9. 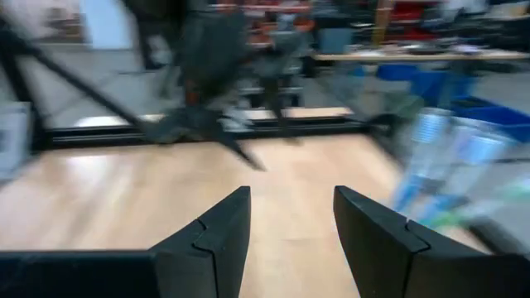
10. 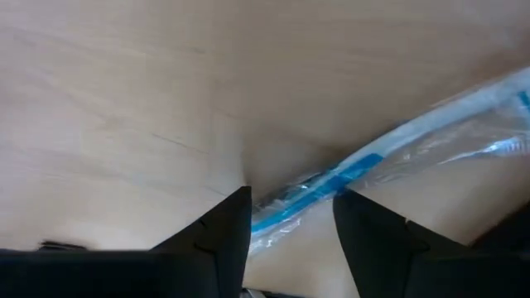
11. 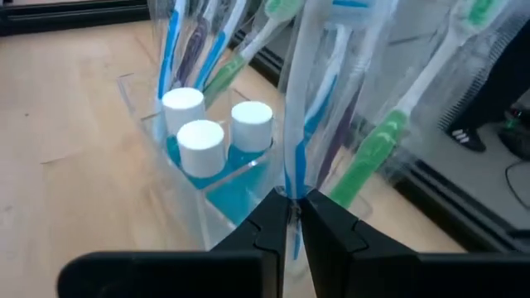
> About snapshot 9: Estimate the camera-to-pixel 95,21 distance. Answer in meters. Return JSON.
{"value_m": 4.49}
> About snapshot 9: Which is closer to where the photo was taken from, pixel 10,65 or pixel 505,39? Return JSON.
{"value": "pixel 10,65"}
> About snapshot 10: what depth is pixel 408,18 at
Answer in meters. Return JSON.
{"value_m": 0.07}
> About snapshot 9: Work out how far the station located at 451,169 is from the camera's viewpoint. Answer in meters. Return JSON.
{"value_m": 0.27}
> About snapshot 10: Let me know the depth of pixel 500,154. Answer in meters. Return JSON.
{"value_m": 0.09}
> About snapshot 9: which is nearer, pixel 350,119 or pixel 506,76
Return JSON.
{"value": "pixel 350,119"}
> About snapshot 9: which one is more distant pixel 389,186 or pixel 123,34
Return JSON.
{"value": "pixel 123,34"}
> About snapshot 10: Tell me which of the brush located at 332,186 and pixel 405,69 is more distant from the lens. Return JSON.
{"value": "brush located at 332,186"}
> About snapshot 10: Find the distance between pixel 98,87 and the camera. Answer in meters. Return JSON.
{"value_m": 0.09}
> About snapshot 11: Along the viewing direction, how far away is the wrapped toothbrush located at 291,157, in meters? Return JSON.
{"value_m": 0.10}
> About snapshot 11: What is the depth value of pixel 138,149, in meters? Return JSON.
{"value_m": 0.25}
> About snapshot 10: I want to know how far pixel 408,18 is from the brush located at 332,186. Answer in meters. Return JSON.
{"value_m": 0.06}
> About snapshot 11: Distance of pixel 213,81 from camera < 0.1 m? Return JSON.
{"value": false}
